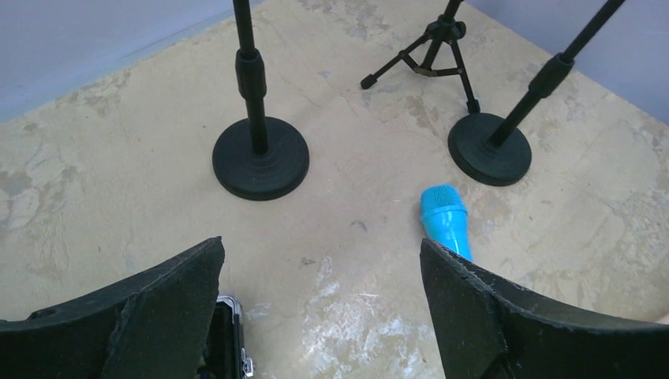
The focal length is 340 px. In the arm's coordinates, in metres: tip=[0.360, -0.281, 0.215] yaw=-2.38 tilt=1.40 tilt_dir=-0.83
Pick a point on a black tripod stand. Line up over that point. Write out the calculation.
Black tripod stand: pixel (446, 29)
Spot straight below the gripper: (309, 329)
Error right in the picture ~ 0.153 m
Error up in the picture ~ 0.333 m
Picture right, in the arm's axes = (cos(yaw), sin(yaw)) = (cos(-2.38), sin(-2.38)) = (-0.724, -0.690)
Picture up, in the arm's axes = (-sin(yaw), cos(yaw)) = (0.690, -0.724)
Move = error right * picture right + error up * picture up = 0.153 * (-0.724, -0.690) + 0.333 * (0.690, -0.724) = (0.119, -0.347) m
Target = tip + move = (0.360, -0.281) + (0.119, -0.347) = (0.479, -0.628) m
Length of the move = sqrt(0.119**2 + (-0.347)**2) = 0.367 m
Lined up before moving (within 0.02 m)? 0.367 >= 0.02, so no
